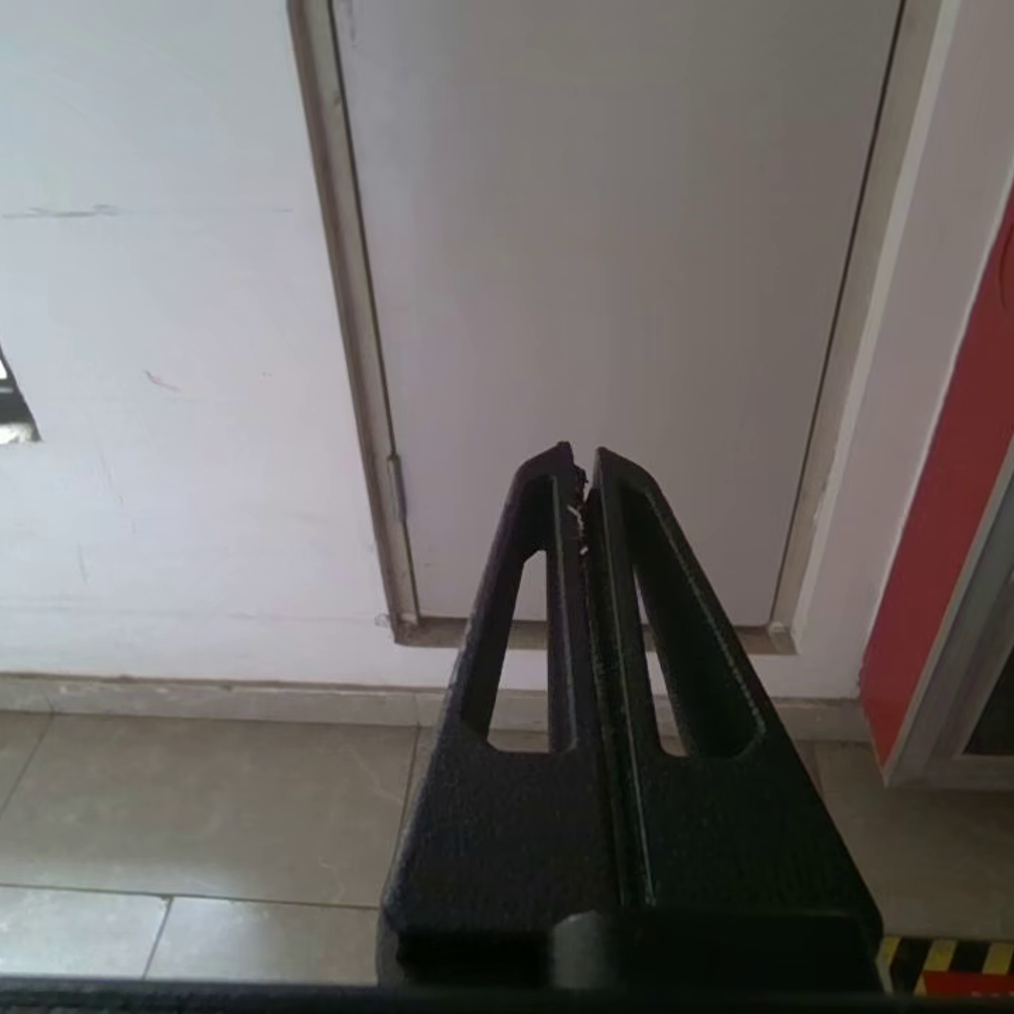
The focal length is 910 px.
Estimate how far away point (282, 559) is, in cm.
123.6
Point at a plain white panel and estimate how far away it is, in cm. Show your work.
Position in the image: (611, 283)
Opposite edges: (376, 313), (835, 313)
Span in the image = 835 - 376 = 459 px
Real span ≈ 50.5 cm
Distance from the camera = focal length × real span / span in the image = 910 × 50.5 / 459 = 100.1 cm
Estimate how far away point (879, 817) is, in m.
1.247
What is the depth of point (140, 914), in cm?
120.8
